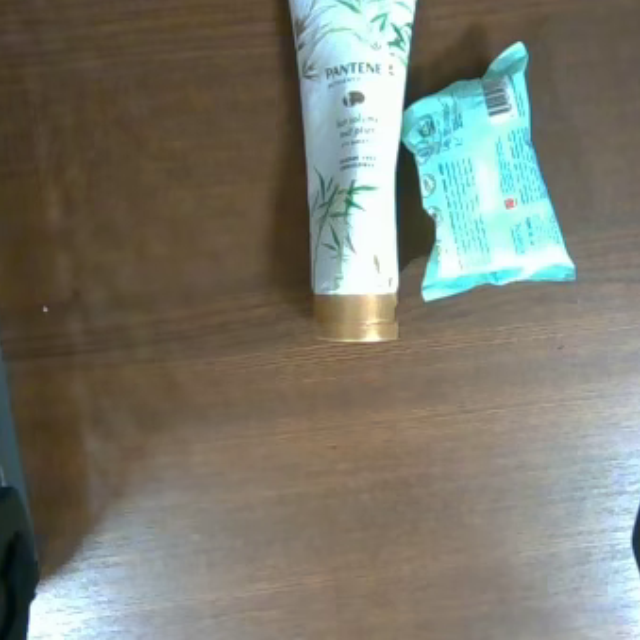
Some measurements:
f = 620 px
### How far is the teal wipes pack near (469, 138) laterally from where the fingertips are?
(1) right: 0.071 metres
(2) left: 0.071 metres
(1)

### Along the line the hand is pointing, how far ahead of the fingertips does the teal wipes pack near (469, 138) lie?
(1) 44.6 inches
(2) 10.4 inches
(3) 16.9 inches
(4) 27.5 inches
(2)

